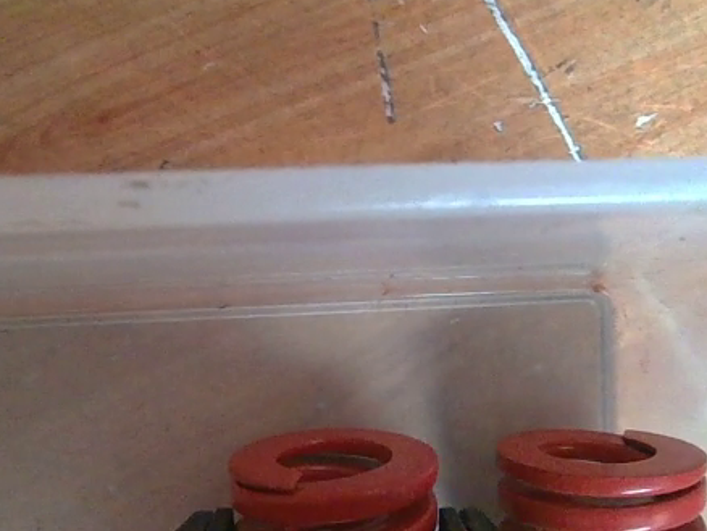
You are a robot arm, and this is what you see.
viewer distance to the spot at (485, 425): 11 centimetres
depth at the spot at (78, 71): 10 centimetres
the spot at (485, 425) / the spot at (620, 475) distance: 3 centimetres
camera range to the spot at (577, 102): 12 centimetres
